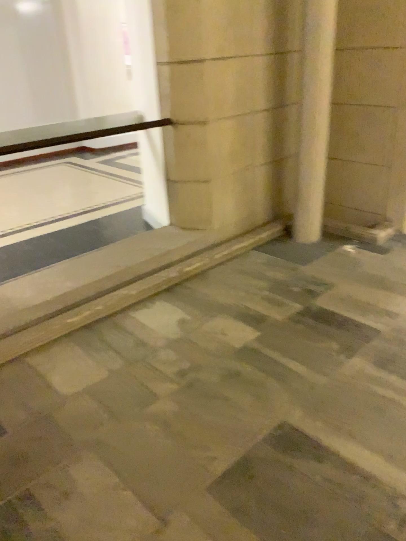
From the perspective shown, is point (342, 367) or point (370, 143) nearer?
point (342, 367)

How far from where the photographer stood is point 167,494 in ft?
5.08

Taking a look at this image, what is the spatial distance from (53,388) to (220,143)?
201 centimetres

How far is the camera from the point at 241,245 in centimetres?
344

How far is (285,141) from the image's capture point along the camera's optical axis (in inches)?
145

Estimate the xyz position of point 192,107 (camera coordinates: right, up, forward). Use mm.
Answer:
(-66, 1076, 3086)

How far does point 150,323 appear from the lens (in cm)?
256

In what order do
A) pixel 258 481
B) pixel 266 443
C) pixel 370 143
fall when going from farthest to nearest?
pixel 370 143 > pixel 266 443 > pixel 258 481

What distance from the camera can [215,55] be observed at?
299cm

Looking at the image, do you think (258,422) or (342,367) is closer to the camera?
(258,422)

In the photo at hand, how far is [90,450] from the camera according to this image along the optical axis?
68.5 inches

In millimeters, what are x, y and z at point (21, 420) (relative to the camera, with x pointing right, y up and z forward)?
(-769, -663, 1911)

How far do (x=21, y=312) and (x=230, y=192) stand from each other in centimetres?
174

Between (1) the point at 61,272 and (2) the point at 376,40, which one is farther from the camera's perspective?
(2) the point at 376,40

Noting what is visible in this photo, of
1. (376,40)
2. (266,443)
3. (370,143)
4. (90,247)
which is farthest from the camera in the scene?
(90,247)

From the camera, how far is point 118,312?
2.67m

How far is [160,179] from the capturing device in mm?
3811

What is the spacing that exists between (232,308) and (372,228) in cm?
161

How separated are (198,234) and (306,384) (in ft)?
5.61

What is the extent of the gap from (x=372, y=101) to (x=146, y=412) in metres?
2.78

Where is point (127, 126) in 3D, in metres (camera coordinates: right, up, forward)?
(-0.54, 0.98, 3.21)

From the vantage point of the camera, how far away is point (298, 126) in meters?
3.60

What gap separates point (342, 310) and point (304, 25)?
7.08 feet
